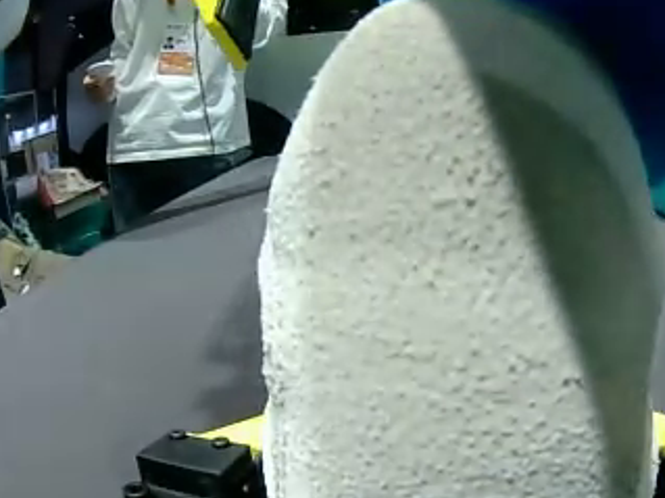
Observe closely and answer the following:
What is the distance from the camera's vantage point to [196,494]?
2.87 inches

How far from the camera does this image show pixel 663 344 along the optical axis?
16.5 centimetres

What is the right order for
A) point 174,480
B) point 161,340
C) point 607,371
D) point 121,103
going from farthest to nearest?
1. point 121,103
2. point 161,340
3. point 174,480
4. point 607,371

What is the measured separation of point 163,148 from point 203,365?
869 mm

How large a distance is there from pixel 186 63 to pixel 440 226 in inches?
42.54

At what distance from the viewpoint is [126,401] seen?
0.193 metres

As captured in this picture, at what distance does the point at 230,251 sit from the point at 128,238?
0.190 m

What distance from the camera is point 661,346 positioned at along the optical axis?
164 mm

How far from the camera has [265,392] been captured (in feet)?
0.621

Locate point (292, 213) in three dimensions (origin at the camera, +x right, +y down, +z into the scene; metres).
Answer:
(-0.005, -0.005, 0.059)

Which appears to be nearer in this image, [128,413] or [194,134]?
[128,413]

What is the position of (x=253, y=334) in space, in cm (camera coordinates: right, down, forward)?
(-4.6, 4.6, 24.2)

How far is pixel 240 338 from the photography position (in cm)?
24.0

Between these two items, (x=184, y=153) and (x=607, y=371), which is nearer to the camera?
(x=607, y=371)

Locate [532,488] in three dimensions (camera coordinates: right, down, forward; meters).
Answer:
(0.022, 0.029, 0.043)

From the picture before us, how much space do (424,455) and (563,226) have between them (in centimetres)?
3.2

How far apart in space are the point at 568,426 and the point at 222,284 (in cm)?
29.7

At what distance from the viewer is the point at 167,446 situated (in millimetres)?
84

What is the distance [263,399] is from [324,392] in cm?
14.1

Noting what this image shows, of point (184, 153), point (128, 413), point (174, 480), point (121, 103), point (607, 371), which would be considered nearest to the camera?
point (607, 371)

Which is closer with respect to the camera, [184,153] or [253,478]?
[253,478]

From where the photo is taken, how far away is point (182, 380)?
205mm

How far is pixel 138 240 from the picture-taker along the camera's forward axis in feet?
1.547
